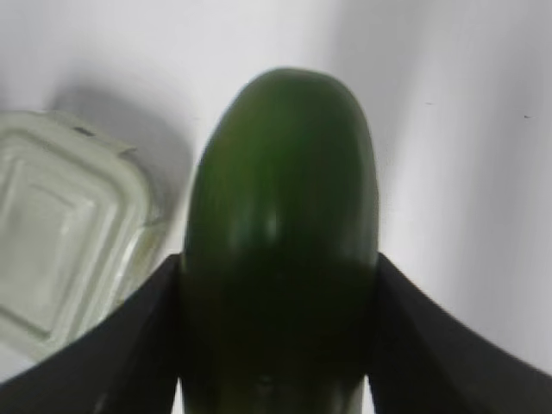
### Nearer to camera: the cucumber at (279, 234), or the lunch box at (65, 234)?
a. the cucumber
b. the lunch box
a

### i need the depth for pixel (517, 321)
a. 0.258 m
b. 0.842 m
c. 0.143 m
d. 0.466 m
a

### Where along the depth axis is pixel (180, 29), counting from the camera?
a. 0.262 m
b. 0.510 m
a

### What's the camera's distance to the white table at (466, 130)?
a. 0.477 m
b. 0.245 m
b

